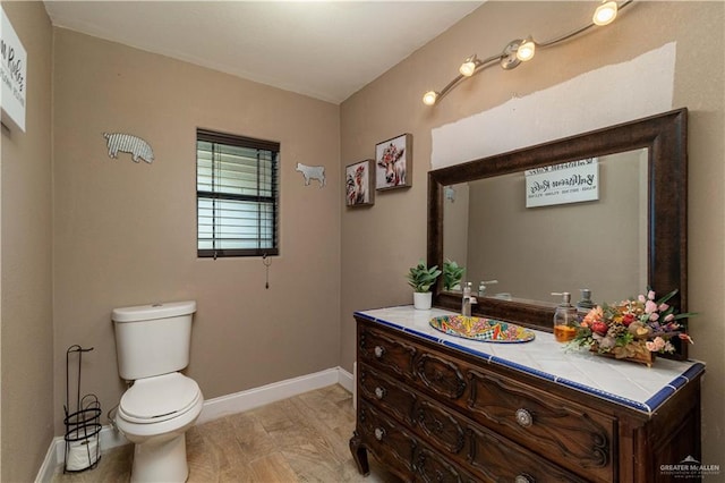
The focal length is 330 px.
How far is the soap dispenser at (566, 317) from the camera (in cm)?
129.9
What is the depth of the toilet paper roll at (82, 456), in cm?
182.9
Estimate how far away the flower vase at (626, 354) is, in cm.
100.3
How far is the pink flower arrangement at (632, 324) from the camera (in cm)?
103.5
